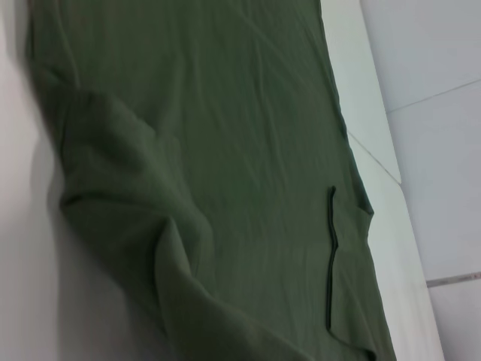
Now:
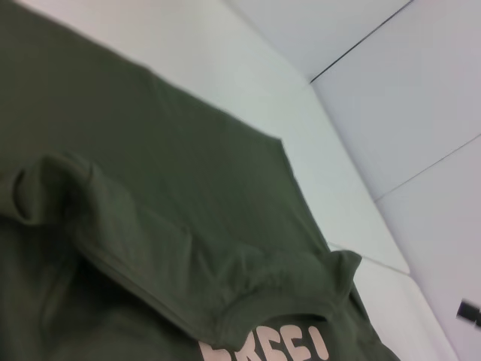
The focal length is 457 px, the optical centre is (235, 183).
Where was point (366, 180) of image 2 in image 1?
[384, 91]
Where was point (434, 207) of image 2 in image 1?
[442, 129]
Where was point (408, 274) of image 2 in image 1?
[399, 183]
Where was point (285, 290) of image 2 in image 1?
[306, 145]
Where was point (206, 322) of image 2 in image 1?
[244, 136]
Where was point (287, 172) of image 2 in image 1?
[324, 49]
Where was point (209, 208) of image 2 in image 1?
[258, 46]
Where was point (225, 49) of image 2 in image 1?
out of view
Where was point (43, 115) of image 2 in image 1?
out of view
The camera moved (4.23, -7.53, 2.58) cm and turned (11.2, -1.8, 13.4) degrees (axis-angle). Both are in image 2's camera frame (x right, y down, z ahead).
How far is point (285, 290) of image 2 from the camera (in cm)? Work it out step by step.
In image 1: (306, 145)
Lens distortion: small
Without the rotation = (306, 145) rotated by (-11.2, 1.8, -13.4) degrees = (320, 217)
Parallax in y = 217 - 290 = -73 px
Pixels from centre = 217 - 183 = 34 px
Depth = (focal length * move down - pixels from centre * move ahead) / parallax = (457 * (-7.53) - 34 * 2.58) / (-73) = (-3441.21 - 87.72) / (-73) = -3528.93 / (-73) = 48.3 cm
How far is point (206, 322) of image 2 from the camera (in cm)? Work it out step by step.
In image 1: (244, 136)
Lens distortion: small
Without the rotation = (244, 136) rotated by (-11.2, 1.8, -13.4) degrees = (258, 222)
Parallax in y = 222 - 322 = -100 px
Pixels from centre = 222 - 183 = 39 px
Depth = (focal length * move down - pixels from centre * move ahead) / parallax = (457 * (-7.53) - 39 * 2.58) / (-100) = (-3441.21 - 100.62) / (-100) = -3541.83 / (-100) = 35.4 cm
